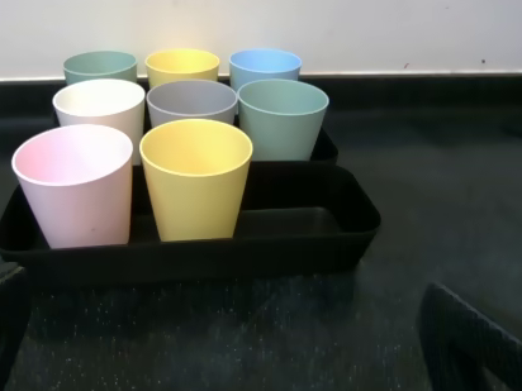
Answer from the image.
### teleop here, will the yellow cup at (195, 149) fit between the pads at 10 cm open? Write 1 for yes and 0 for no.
1

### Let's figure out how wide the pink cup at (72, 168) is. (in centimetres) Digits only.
6.6

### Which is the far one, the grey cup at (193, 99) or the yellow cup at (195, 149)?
grey cup

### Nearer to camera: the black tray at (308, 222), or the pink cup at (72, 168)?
pink cup

